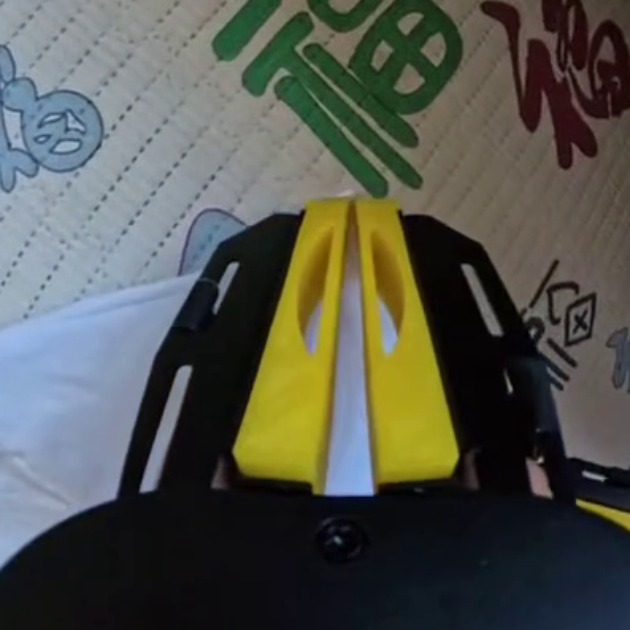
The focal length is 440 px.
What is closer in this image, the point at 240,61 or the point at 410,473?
the point at 410,473

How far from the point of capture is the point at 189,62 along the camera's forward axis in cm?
14.7

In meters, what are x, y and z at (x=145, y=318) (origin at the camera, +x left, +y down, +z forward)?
(0.067, 0.003, 0.172)

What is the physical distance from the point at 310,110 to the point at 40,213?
0.373 feet

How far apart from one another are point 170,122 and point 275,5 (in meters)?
0.064

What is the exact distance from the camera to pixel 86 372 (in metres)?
0.171

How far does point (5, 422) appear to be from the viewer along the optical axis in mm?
167

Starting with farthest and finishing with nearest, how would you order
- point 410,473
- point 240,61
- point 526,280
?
point 526,280 > point 240,61 > point 410,473

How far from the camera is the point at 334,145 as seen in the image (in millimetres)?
173

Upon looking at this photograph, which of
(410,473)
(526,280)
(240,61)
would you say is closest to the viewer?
(410,473)

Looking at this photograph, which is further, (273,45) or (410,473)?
(273,45)

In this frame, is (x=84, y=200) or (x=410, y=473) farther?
(x=84, y=200)

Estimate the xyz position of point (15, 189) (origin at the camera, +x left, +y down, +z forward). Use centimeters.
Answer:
(11.4, -4.0, 14.3)

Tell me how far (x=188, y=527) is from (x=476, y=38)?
8.71 inches

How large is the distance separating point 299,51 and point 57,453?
198mm

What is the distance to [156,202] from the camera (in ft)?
0.524

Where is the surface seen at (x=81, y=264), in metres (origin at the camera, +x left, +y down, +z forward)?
(0.089, -0.015, 0.159)

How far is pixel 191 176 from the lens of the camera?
0.161 meters

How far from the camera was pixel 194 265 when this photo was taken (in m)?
0.171

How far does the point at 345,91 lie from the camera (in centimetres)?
16.7

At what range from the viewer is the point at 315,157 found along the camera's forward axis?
17.2cm

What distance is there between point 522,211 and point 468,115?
2.41 inches
